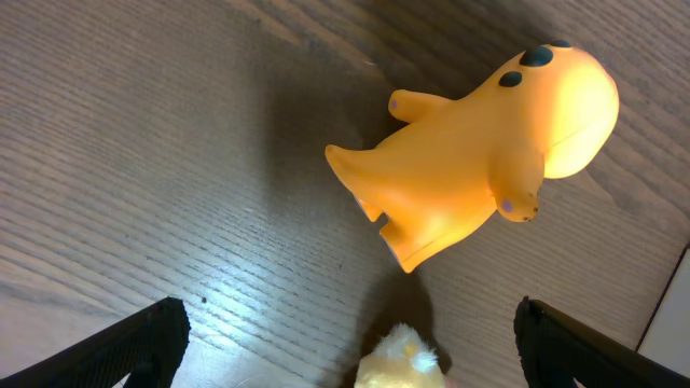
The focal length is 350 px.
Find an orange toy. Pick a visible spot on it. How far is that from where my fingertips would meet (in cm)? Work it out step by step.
Where the fingertips would meet: at (344, 318), depth ~ 9.5 cm
Orange toy: at (460, 166), depth ~ 15.2 cm
Ahead = object depth - fingertip depth = 15.2 - 9.5 = 5.7 cm
Right of the fingertips ~ 5.0 cm
Down from the fingertips ~ -4.6 cm
Total distance = sqrt(ahead**2 + right**2 + down**2) = sqrt(5.7**2 + 5.0**2 + (-4.6)**2) = 8.9 cm
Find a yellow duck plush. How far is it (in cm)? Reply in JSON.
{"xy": [401, 365], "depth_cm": 17.3}
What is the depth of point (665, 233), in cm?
23.6
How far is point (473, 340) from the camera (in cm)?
22.5
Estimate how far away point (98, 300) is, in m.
0.195
